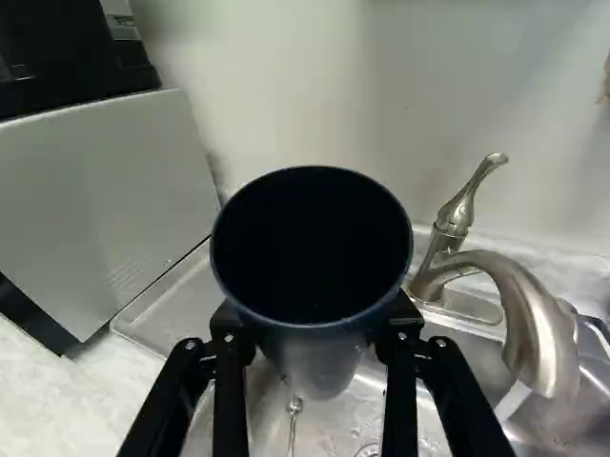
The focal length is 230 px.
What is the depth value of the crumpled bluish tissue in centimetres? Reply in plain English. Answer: I can't spot any crumpled bluish tissue.
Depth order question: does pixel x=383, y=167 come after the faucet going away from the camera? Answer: yes
